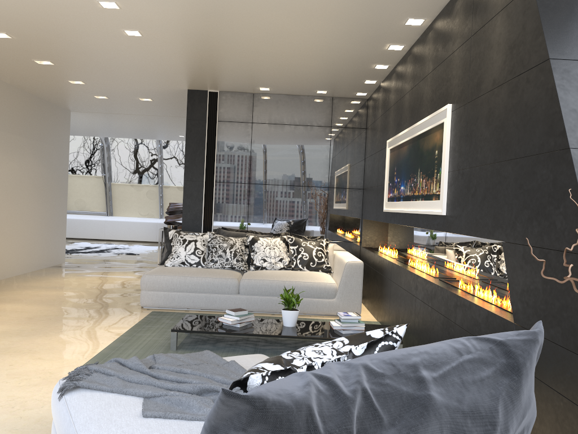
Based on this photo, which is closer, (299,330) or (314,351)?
(314,351)

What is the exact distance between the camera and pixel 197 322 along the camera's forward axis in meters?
4.58

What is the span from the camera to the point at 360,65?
5.59 m

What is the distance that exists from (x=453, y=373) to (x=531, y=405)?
244mm

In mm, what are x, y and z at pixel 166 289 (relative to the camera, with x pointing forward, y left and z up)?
(5867, 1432, -844)

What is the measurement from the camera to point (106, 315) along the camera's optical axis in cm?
550

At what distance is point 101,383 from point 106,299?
4.37 m

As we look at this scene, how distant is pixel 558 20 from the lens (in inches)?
94.7

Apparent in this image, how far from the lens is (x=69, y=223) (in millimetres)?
14740

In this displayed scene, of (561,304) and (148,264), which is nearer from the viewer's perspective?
(561,304)

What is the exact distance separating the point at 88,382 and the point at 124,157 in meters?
13.4

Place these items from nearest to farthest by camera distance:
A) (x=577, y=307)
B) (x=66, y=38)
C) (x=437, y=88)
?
1. (x=577, y=307)
2. (x=437, y=88)
3. (x=66, y=38)

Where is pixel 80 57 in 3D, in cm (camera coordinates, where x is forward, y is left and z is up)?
(581, 241, 185)

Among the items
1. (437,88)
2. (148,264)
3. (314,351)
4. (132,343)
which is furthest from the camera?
(148,264)

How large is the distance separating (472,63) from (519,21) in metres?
0.63

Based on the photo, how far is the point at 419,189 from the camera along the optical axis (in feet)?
14.2

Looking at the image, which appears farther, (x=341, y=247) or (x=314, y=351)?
(x=341, y=247)

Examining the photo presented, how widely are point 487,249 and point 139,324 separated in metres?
3.44

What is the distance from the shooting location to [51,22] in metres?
4.69

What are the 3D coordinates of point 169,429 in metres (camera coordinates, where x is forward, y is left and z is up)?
(1.84, 0.44, -0.78)

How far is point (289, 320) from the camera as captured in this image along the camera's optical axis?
4576 mm

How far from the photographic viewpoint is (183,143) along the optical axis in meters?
14.6

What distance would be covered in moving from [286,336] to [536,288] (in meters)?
2.37
